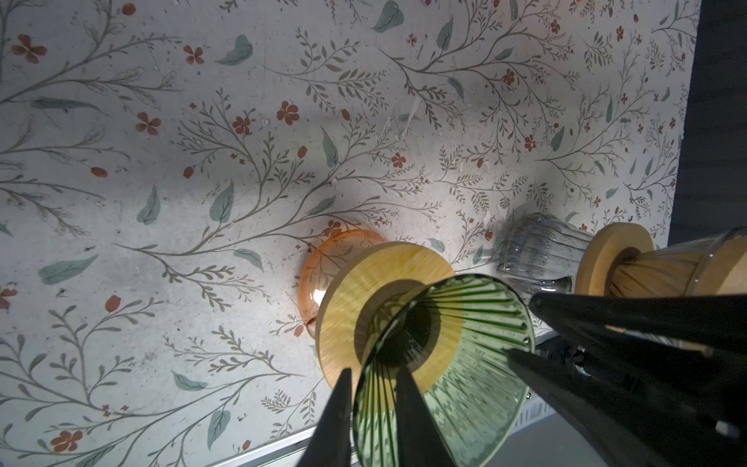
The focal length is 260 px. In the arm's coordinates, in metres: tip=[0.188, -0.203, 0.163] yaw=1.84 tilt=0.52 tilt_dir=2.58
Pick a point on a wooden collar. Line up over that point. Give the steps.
Wooden collar: pixel (364, 283)
Going straight down, the gripper lands at: (332, 321)
Error right in the image ≈ 0.018 m
Error up in the image ≈ 0.018 m
Image right, in the arm's axes = (cos(yaw), sin(yaw)) = (cos(1.84), sin(1.84)) = (-0.266, 0.964)
Image up, in the arm's axes = (-sin(yaw), cos(yaw)) = (-0.964, -0.266)
Move = error right × image right + error up × image up = 0.018 × (-0.266, 0.964) + 0.018 × (-0.964, -0.266) = (-0.022, 0.013) m
Goal = tip + move = (0.188, -0.203) + (-0.022, 0.013) = (0.166, -0.190) m
Length of the move = √((-0.022)² + 0.013²) = 0.026 m
Lined up before moving (within 0.02 m)? 0.026 ≥ 0.02, so no
